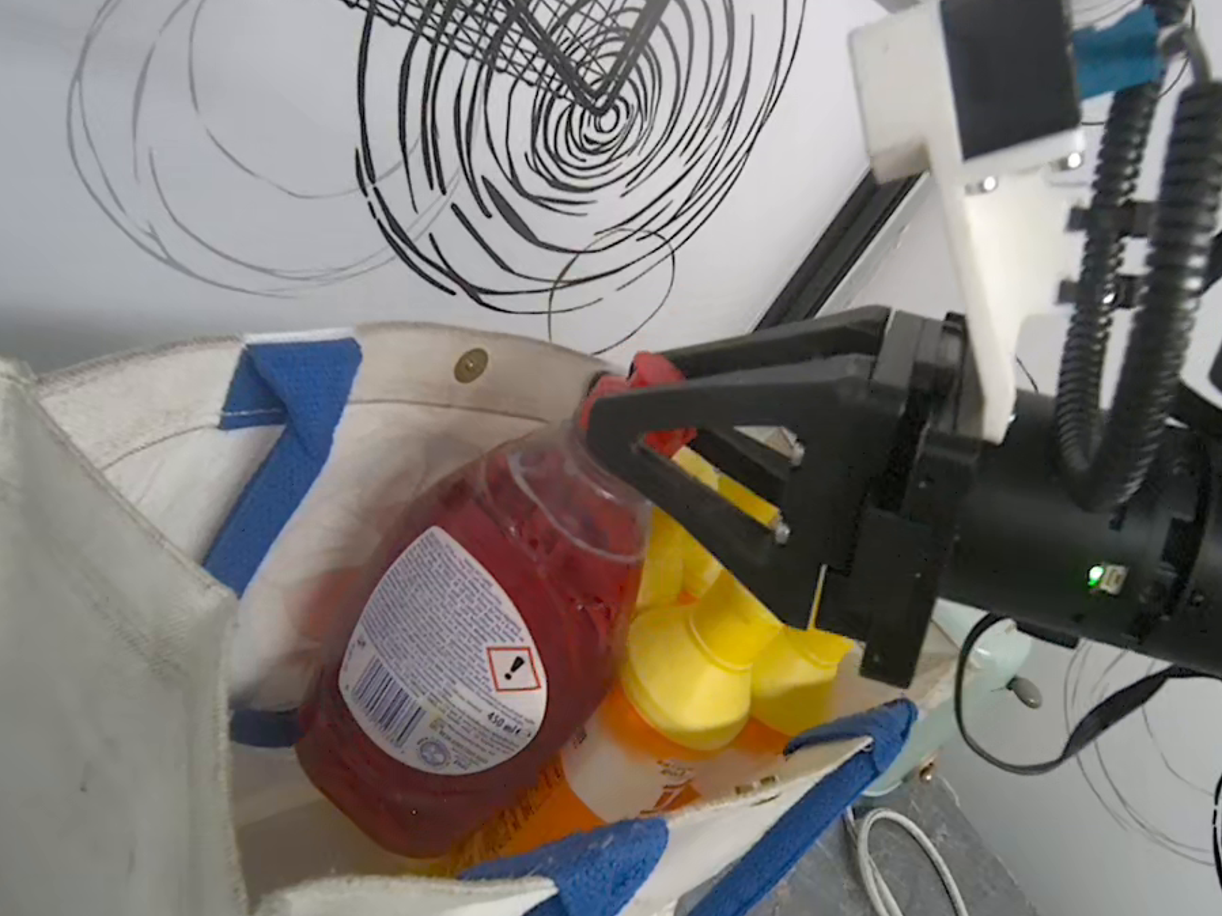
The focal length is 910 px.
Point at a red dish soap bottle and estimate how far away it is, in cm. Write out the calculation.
Position in the image: (462, 674)
Edges: (389, 558), (595, 707)
Size in pixels = √((595 - 389)² + (707 - 558)²) = 254 px
Physical size ≈ 8.2 cm
Distance = focal length · physical size / size in pixels = 910 · 8.2 / 254 = 29.4 cm
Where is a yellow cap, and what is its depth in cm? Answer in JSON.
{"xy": [699, 646], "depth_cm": 31.6}
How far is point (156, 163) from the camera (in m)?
0.44
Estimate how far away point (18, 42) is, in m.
0.37
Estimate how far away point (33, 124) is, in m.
0.40
